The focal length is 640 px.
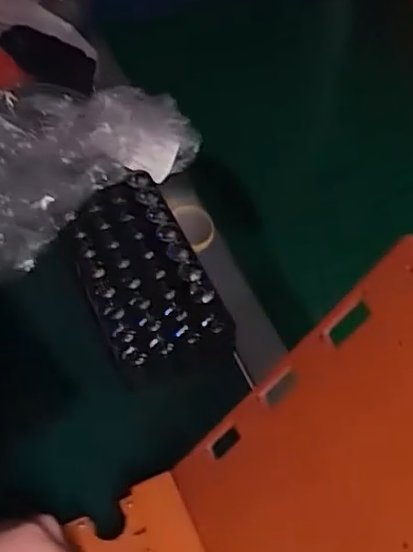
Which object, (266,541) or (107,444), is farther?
(107,444)

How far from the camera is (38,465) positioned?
1.596ft

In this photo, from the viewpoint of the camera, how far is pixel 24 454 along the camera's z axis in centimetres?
48.8

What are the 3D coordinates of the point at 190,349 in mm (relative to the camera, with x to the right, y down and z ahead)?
(-13, 59, 507)

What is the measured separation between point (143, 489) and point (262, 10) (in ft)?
2.502

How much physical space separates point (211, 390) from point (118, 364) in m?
0.082

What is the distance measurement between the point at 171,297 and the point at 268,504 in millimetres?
205

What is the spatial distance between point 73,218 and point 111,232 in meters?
0.037

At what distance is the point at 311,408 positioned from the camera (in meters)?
0.366

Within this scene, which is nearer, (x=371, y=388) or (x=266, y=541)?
(x=371, y=388)

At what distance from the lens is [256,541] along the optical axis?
38.8cm

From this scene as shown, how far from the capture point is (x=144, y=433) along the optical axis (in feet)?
1.614

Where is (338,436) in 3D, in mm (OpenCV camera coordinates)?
(74, 90, 353)

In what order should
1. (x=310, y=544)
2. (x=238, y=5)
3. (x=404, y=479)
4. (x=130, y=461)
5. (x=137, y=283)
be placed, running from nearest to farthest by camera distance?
(x=404, y=479) < (x=310, y=544) < (x=130, y=461) < (x=137, y=283) < (x=238, y=5)

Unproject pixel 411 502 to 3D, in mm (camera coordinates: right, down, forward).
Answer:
(103, 114, 312)

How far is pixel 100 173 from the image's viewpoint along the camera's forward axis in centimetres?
52.8

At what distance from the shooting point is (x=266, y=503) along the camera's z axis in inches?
15.15

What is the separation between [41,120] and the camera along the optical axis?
56.8 cm

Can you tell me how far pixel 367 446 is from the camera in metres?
0.340

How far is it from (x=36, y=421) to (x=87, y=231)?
0.579 feet

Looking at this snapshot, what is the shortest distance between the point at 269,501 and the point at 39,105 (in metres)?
0.388

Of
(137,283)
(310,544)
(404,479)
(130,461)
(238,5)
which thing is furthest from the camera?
(238,5)

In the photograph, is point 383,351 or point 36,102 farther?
point 36,102
